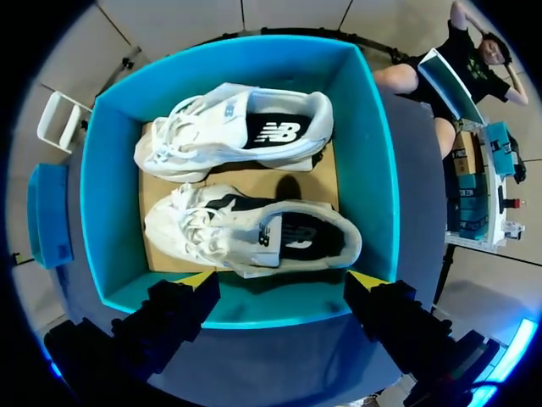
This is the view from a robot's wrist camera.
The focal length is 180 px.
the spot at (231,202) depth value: 19.8 centimetres.
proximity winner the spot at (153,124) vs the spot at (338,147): The spot at (153,124).
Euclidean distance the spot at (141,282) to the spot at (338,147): 37.7 centimetres.
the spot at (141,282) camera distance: 19.9 centimetres.
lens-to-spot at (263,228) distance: 17.0 centimetres.
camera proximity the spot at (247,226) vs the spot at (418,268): The spot at (247,226).
